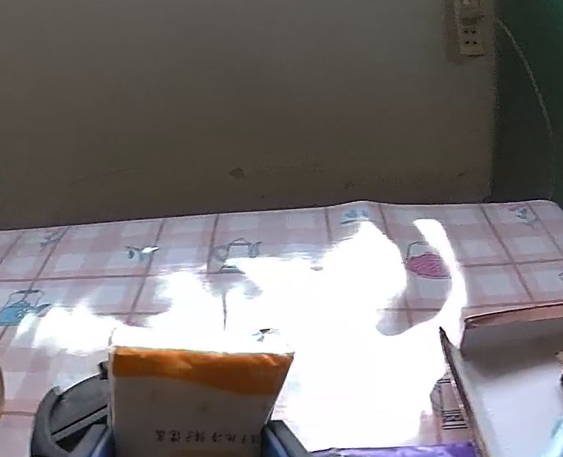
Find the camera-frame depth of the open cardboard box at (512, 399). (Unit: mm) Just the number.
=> 376
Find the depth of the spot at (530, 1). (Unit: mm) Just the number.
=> 948
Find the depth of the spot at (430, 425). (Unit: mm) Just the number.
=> 373
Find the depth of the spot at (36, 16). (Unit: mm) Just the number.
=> 1038
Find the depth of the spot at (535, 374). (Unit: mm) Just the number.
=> 394
